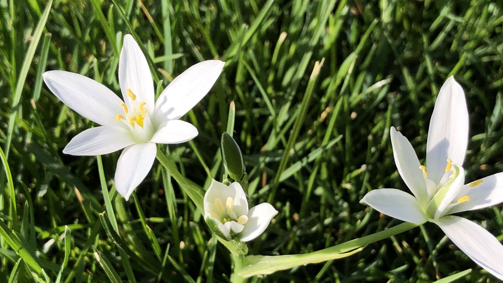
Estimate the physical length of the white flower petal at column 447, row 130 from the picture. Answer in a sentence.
The object referred to as the white flower petal at column 447, row 130 is roughly 2.4 cm long.
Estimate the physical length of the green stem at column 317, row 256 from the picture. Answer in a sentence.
The object referred to as the green stem at column 317, row 256 is roughly 3.6 cm long.
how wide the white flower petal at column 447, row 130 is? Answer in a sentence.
A grasp on the white flower petal at column 447, row 130 requires a jaw opening of about 0.9 cm.
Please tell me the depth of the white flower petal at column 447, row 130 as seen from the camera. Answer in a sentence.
Measured from the camera, the white flower petal at column 447, row 130 is 13.5 cm away.
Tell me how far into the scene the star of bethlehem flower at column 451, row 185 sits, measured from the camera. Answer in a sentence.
The distance from the camera to the star of bethlehem flower at column 451, row 185 is 12.3 cm.
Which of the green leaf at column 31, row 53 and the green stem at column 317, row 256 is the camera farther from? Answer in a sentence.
As for the green leaf at column 31, row 53 and the green stem at column 317, row 256, the farther away is the green leaf.
